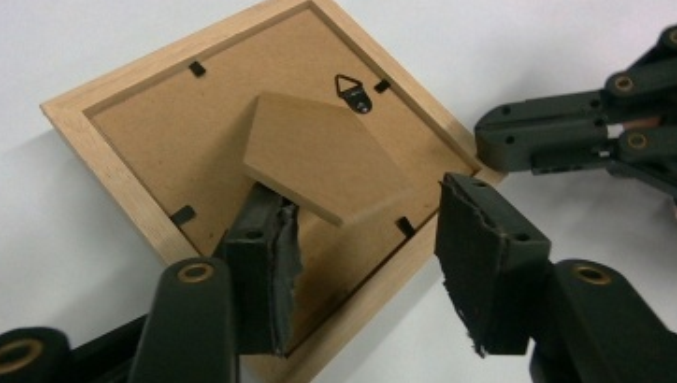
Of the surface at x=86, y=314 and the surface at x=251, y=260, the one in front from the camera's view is the surface at x=251, y=260.
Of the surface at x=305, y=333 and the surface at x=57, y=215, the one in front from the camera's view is the surface at x=305, y=333.
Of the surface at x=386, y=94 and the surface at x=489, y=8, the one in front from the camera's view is the surface at x=386, y=94.
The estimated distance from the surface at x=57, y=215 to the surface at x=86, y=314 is 0.04 meters.
